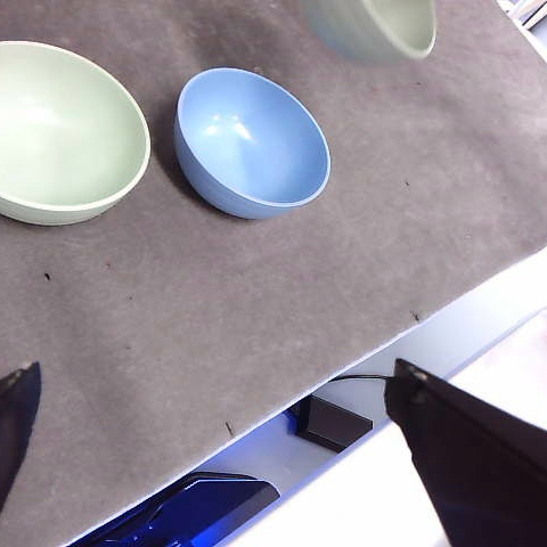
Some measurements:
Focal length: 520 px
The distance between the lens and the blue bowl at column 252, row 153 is 18.7 inches.
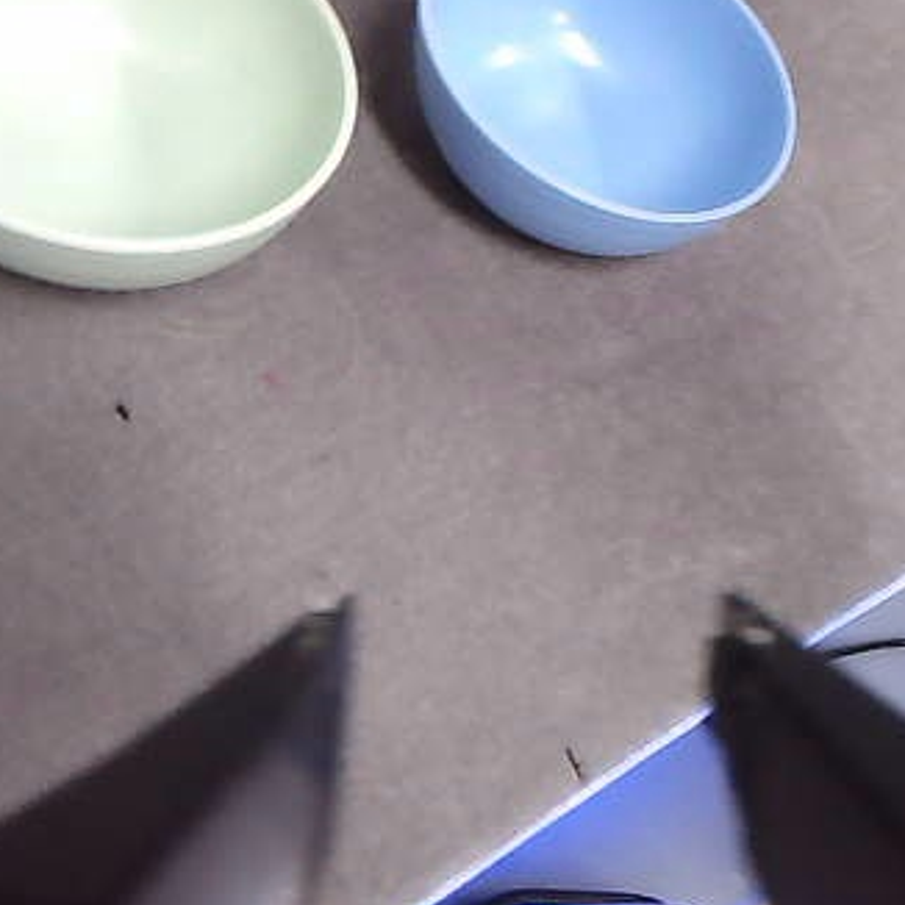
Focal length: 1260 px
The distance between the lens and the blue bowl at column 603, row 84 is 19.0 inches.
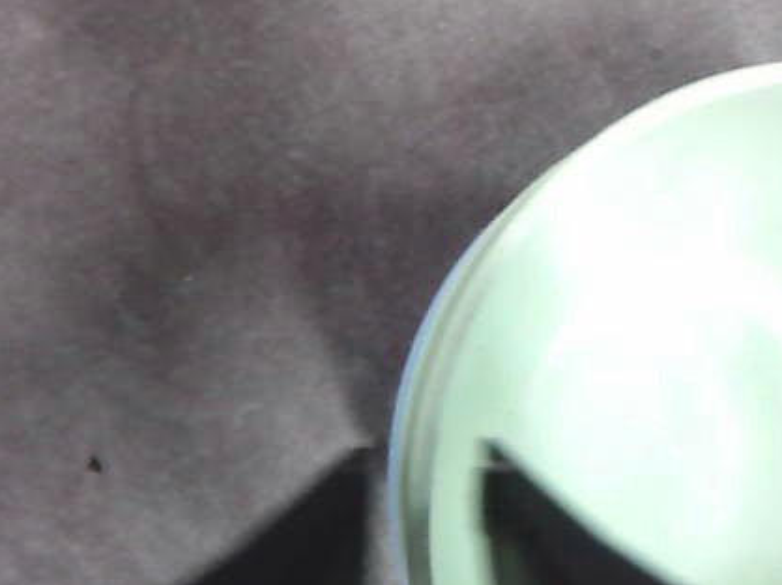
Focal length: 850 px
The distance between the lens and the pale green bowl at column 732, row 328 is 8.2 inches.
